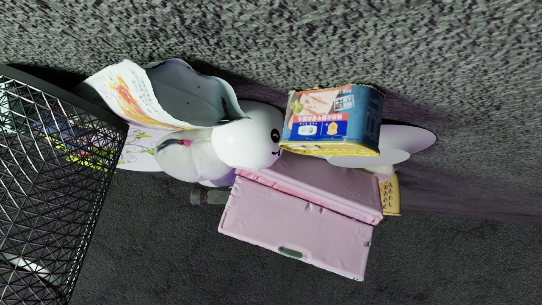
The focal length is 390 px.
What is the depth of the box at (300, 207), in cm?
56.8
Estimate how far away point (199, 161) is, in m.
0.615
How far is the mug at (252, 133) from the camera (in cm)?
49.6
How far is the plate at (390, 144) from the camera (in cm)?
52.7
